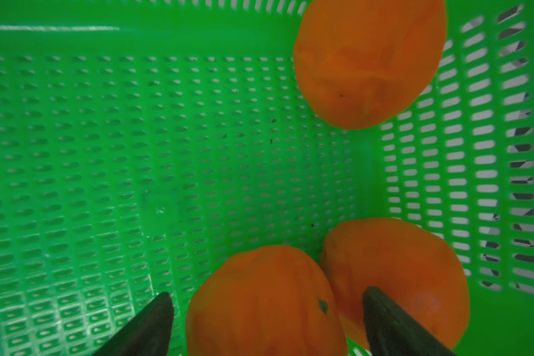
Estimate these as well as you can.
[INFO] the green basket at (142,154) fingertip range: 10 cm
